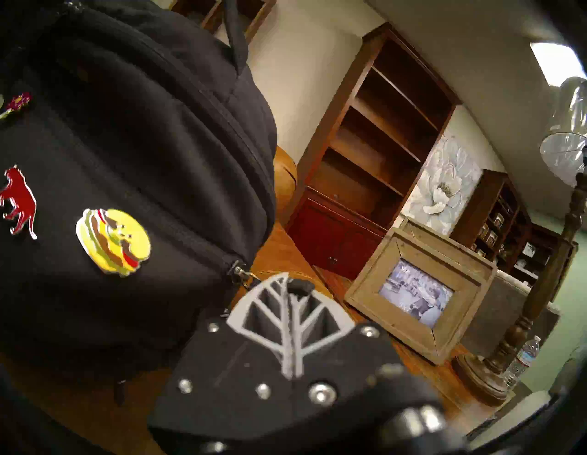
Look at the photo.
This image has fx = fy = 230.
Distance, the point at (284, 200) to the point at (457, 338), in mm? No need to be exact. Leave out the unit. 662
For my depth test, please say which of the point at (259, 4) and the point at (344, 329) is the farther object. point at (259, 4)
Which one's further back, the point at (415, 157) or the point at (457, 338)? point at (415, 157)
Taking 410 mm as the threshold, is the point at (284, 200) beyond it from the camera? yes
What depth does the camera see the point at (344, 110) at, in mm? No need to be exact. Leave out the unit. 1467
